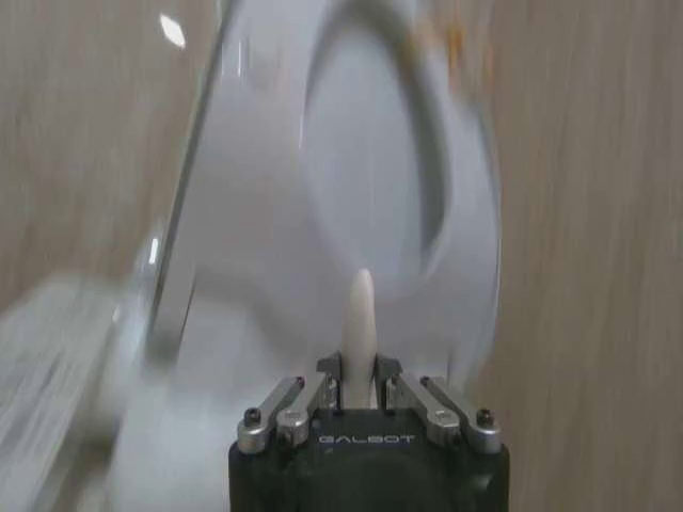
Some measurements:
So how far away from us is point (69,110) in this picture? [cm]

Seen from the camera, point (69,110) lies at a depth of 53.4 cm.

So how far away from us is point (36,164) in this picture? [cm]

Seen from the camera, point (36,164) lies at a depth of 51.6 cm.

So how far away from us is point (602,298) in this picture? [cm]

Seen from the camera, point (602,298) lies at a depth of 58.9 cm.

